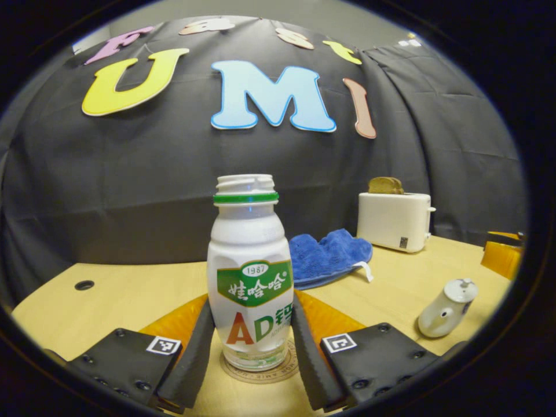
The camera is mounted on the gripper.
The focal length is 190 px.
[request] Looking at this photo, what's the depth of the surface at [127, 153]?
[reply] 330 mm.
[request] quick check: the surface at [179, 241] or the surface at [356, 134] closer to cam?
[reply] The surface at [179, 241].
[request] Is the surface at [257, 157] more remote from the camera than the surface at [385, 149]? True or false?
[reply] False.
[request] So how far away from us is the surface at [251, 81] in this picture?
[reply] 418 mm.
